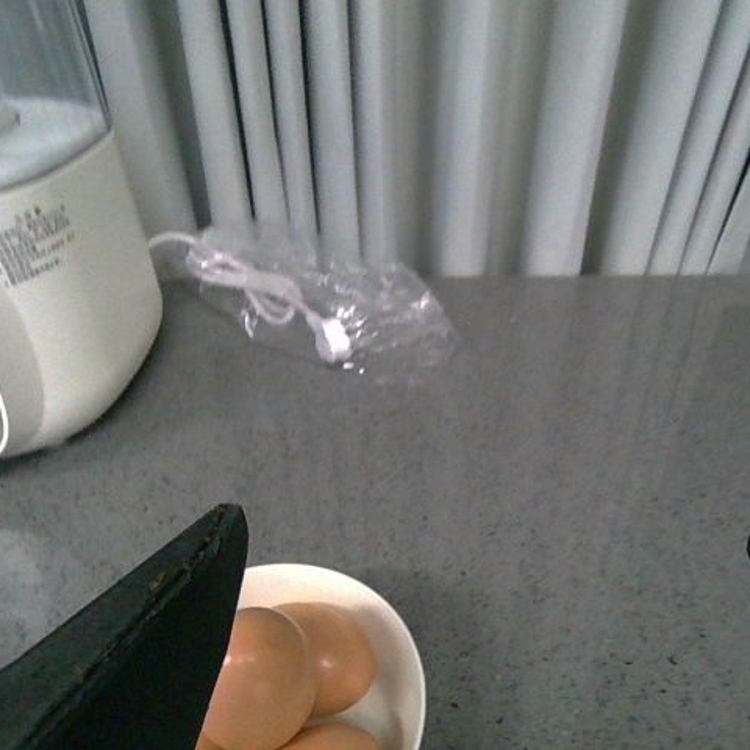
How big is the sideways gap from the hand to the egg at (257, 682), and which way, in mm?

Left: 64mm

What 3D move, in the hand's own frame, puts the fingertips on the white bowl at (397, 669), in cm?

Left: 2.2cm; down: 14.6cm; forward: 7.6cm

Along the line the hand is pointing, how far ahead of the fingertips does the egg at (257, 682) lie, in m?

0.047m

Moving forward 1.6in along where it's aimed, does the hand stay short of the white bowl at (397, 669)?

Yes

